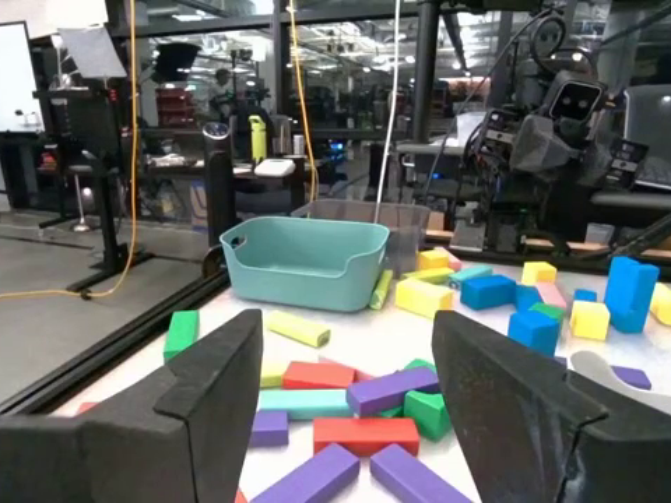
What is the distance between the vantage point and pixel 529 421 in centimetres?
7.0

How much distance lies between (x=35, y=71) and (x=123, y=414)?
4152mm

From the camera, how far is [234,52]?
122.89 inches

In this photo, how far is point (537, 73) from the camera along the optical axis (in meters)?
0.593

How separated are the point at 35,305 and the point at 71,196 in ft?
6.461

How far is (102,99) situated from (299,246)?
230.4 cm

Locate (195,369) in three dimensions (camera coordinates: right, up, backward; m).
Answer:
(-0.023, -0.019, -0.073)

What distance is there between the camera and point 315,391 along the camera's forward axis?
0.375m

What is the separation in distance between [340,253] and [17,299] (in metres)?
2.837

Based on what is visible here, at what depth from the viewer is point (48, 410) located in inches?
14.04

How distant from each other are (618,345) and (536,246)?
0.926 feet

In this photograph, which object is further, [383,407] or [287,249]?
[287,249]

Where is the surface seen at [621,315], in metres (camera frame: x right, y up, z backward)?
(0.310, -0.070, -0.518)

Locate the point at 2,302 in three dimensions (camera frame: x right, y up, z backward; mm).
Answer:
(-2060, -315, -2602)

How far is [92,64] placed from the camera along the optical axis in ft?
8.316

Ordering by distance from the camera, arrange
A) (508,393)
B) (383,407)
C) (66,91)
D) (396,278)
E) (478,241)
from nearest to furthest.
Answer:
(508,393), (383,407), (396,278), (478,241), (66,91)

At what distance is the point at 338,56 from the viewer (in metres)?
3.018

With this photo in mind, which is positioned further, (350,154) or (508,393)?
(350,154)

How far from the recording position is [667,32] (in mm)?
2462

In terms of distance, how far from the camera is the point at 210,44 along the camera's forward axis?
3143mm

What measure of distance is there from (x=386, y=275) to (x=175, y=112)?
311.9 centimetres

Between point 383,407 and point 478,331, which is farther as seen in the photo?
point 383,407

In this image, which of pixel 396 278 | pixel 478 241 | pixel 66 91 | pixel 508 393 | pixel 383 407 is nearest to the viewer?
pixel 508 393
